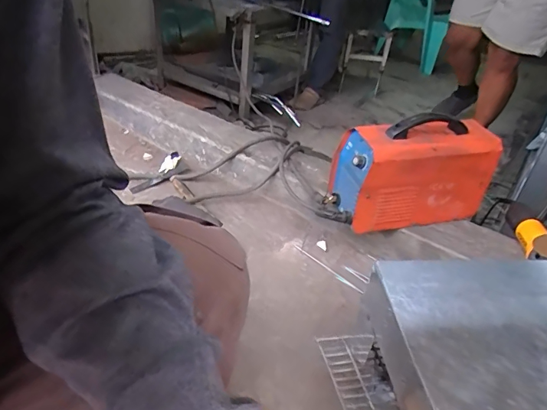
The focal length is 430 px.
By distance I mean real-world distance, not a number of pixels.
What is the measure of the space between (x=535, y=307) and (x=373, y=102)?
79.47 inches

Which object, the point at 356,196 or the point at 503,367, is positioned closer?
the point at 503,367

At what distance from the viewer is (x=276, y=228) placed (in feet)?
3.631

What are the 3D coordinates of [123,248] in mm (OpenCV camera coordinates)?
(-96, 28, 274)

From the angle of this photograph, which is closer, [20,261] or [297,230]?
[20,261]

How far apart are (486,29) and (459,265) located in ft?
4.922

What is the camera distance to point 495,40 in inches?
67.35

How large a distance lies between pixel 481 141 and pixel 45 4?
2.895 ft

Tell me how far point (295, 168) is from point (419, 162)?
348 mm

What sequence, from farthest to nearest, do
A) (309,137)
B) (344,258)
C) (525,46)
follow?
1. (309,137)
2. (525,46)
3. (344,258)

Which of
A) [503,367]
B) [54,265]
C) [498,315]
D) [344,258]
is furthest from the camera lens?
[344,258]

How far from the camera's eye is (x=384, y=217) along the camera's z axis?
3.067ft

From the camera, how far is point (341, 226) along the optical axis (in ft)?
3.529

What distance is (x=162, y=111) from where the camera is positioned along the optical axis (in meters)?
1.301

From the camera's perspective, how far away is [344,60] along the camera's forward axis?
2444mm

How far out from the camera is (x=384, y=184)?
854 mm

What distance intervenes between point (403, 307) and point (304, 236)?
0.531 metres

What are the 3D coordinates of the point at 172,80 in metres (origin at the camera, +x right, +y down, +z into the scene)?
(-0.550, -0.680, 2.334)

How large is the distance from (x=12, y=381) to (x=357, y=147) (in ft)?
2.462

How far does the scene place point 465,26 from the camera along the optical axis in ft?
6.060

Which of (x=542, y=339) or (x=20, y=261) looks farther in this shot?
(x=542, y=339)

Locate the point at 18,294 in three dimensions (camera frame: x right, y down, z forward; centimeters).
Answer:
(-15.2, 5.3, 25.5)

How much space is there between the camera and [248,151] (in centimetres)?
121.1
